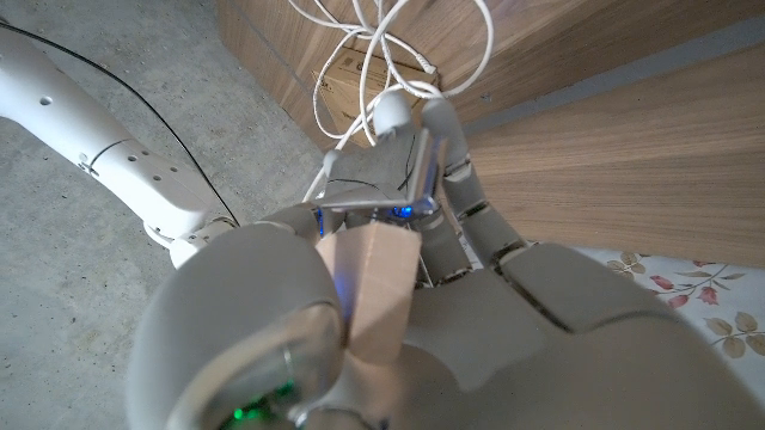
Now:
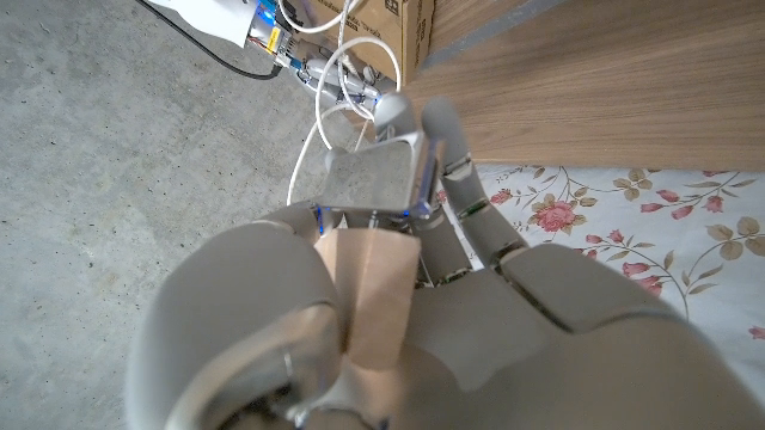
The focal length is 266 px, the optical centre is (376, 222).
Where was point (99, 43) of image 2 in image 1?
[128, 111]
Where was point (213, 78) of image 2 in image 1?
[227, 142]
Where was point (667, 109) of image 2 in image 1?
[649, 203]
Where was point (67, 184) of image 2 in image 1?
[68, 236]
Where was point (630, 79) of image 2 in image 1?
[611, 175]
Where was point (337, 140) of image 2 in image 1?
hidden
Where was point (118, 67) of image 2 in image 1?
[141, 131]
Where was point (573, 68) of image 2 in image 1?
[558, 161]
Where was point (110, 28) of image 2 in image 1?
[140, 98]
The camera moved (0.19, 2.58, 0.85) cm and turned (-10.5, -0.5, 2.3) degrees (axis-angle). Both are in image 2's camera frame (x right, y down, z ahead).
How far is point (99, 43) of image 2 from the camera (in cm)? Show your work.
Match in image 1: (128, 111)
Lens distortion: small, but non-square pixels can throw off triangulation
Estimated depth ≈ 61.5 cm
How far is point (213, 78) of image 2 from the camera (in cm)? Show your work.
Match in image 1: (227, 142)
Lens distortion: small, but non-square pixels can throw off triangulation
Estimated depth ≈ 72.8 cm
